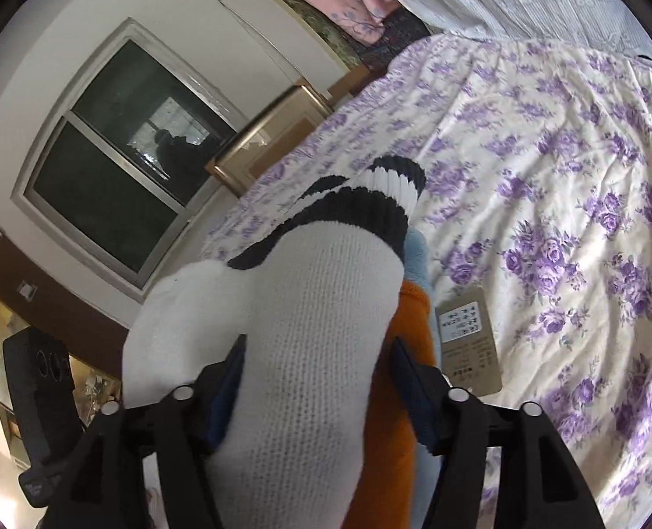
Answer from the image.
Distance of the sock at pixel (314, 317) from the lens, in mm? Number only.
86
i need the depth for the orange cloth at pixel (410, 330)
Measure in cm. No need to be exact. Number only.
12
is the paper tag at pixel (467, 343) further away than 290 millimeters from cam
No
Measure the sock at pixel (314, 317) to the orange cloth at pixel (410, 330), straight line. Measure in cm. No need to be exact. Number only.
5
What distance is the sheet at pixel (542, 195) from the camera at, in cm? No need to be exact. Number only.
19
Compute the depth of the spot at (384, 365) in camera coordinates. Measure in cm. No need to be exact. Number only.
11
